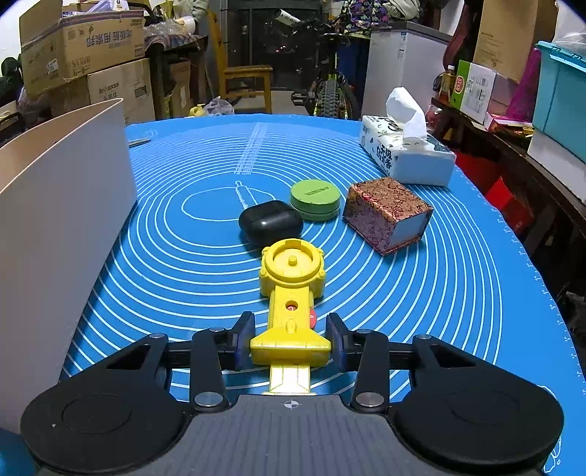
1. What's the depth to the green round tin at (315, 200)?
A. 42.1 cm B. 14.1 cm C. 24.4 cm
C.
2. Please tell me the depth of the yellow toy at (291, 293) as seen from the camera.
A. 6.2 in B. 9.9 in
A.
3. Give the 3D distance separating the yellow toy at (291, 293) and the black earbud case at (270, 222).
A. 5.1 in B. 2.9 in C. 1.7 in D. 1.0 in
B.
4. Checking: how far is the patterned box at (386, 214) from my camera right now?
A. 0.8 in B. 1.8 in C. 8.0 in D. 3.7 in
C.
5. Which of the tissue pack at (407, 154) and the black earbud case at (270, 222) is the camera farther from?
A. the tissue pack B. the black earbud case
A.
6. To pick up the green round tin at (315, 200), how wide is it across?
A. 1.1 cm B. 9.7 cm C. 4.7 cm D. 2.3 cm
C.
